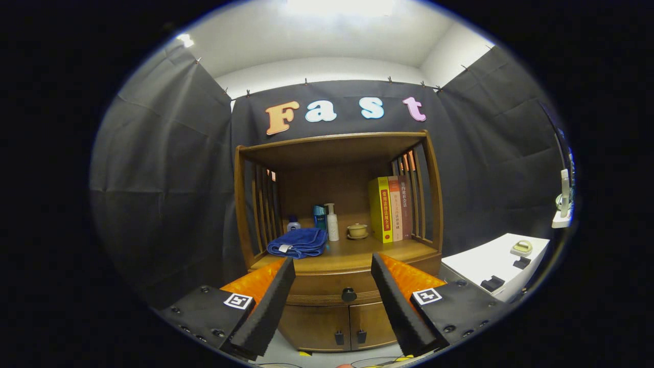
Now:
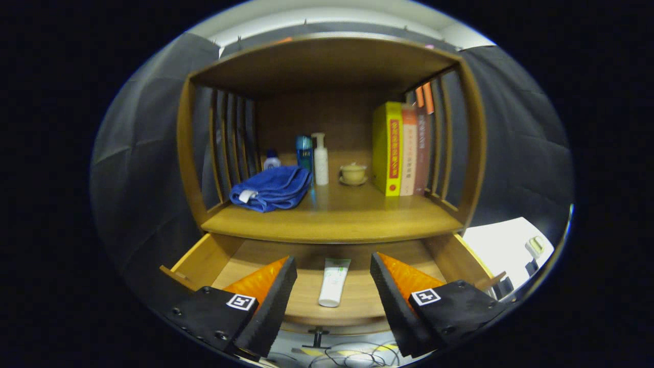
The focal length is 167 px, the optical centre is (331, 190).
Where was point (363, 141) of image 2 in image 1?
[362, 206]
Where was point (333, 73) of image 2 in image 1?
[340, 157]
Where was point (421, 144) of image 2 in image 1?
[404, 204]
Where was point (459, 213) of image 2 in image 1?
[434, 244]
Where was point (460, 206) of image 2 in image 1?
[433, 239]
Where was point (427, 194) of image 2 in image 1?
[413, 237]
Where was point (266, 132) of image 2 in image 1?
[287, 200]
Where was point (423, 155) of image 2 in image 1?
[406, 210]
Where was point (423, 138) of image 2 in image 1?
[405, 199]
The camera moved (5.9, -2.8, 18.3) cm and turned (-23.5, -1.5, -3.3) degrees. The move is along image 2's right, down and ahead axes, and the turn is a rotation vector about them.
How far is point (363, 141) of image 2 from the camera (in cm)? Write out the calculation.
Same point in image 1: (362, 206)
Lens distortion: too large to triangulate
Depth: about 55.0 cm
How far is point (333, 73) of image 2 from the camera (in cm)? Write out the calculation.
Same point in image 1: (340, 157)
Lens distortion: too large to triangulate
Depth: about 34.1 cm
